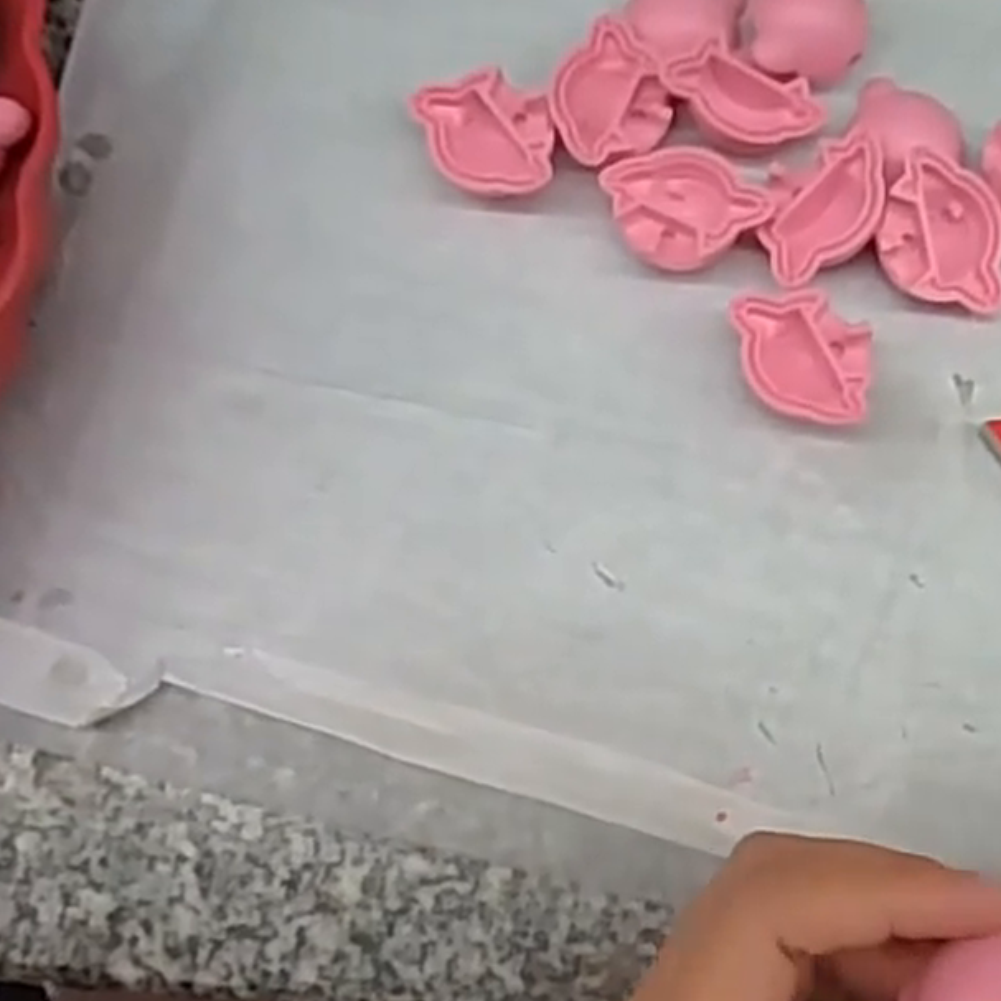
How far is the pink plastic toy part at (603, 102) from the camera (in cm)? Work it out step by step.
Edges: (599, 19), (646, 153)
Actual size ≈ 3.3 cm
Size in pixels = √((646 - 599)² + (153 - 19)²) = 142 px
Focal length ≈ 1240 px
Depth = focal length · actual size / size in pixels = 1240 · 3.3 / 142 = 28.8 cm
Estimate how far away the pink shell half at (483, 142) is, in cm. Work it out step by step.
Edges: (413, 117), (552, 118)
Actual size ≈ 3.2 cm
Size in pixels = √((552 - 413)² + (118 - 117)²) = 139 px
Depth = focal length · actual size / size in pixels = 1240 · 3.2 / 139 = 28.5 cm
